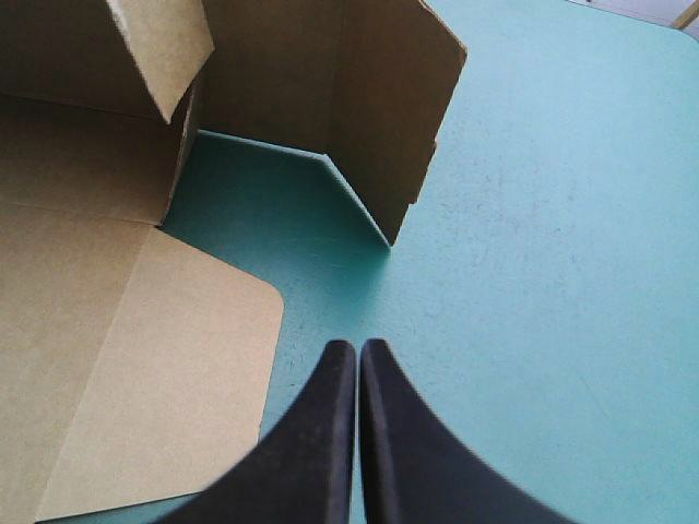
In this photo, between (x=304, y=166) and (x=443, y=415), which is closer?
(x=443, y=415)

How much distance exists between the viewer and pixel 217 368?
320mm

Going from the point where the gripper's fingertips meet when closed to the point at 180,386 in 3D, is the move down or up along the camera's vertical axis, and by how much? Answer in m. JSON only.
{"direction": "down", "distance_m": 0.054}

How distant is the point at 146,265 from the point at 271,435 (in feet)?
0.967

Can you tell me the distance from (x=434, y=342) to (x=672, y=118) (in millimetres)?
381

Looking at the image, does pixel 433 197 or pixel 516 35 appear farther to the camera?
pixel 516 35

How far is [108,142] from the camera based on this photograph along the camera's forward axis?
40.3 centimetres

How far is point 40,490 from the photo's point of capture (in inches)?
10.62

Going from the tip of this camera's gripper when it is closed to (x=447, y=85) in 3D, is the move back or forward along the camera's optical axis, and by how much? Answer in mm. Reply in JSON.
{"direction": "forward", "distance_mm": 148}

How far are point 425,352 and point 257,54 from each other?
0.223 m

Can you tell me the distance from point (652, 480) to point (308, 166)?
1.019 ft

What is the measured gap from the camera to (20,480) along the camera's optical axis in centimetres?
27.0

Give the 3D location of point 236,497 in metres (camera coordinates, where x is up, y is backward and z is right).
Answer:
(-0.031, -0.064, -0.013)

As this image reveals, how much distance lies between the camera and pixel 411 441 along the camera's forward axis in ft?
0.259

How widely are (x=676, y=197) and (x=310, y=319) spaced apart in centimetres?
35.0

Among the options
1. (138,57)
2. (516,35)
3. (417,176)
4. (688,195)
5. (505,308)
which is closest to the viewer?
(138,57)

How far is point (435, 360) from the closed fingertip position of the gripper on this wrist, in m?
0.237

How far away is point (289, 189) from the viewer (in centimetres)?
41.0

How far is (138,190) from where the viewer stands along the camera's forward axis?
15.10 inches

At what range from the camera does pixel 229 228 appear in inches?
14.94

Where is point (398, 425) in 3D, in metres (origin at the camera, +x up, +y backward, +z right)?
(-0.029, -0.084, 0.008)

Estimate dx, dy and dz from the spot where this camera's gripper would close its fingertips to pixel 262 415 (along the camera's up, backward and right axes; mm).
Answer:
(-70, -188, -50)

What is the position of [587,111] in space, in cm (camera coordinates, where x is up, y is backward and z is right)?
(12.1, -52.9, 23.2)

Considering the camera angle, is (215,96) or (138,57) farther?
(215,96)

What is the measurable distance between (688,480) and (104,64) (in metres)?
0.468

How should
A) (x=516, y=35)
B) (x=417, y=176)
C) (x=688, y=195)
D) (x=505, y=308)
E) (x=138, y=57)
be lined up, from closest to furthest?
1. (x=138, y=57)
2. (x=417, y=176)
3. (x=505, y=308)
4. (x=688, y=195)
5. (x=516, y=35)

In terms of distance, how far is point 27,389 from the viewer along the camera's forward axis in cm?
29.6
